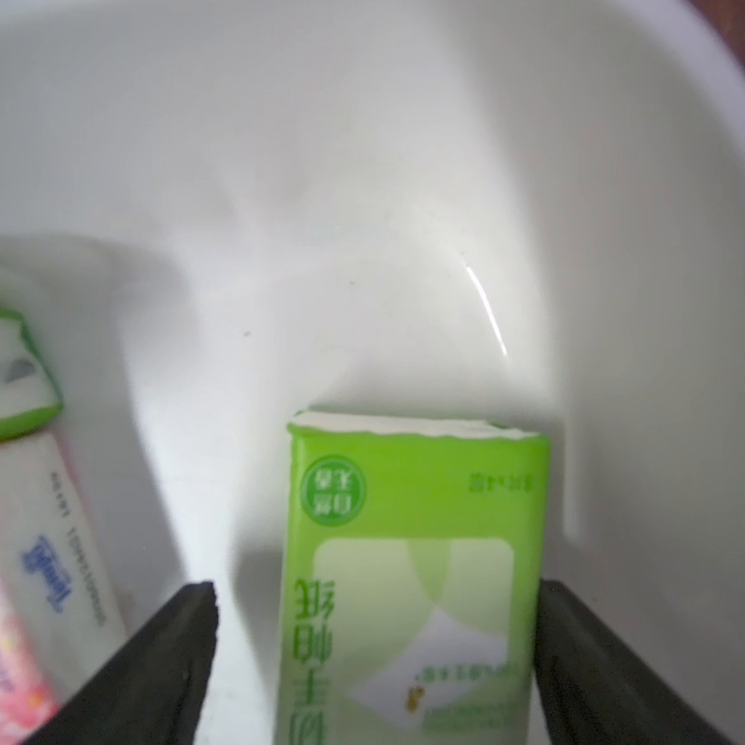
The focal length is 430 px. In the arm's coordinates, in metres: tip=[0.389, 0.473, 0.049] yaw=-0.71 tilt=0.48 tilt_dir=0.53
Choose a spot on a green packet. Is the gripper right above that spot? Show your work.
Green packet: at (418, 499)
Going straight down, the gripper lands at: (369, 613)
Gap right in the picture ≈ 0.005 m
Gap up in the picture ≈ 0.028 m
Picture right, in the arm's axes = (cos(yaw), sin(yaw)) = (cos(-0.71), sin(-0.71)) = (0.758, -0.652)
Picture up, in the arm's axes = (-sin(yaw), cos(yaw)) = (0.652, 0.758)
Move = gap right × picture right + gap up × picture up = 0.005 × (0.758, -0.652) + 0.028 × (0.652, 0.758) = (0.022, 0.018) m
New position = tip + move = (0.389, 0.473) + (0.022, 0.018) = (0.411, 0.491) m
Length of the move = √(0.022² + 0.018²) = 0.028 m
Lined up (within 0.02 m)? 0.028 ≥ 0.02, so no
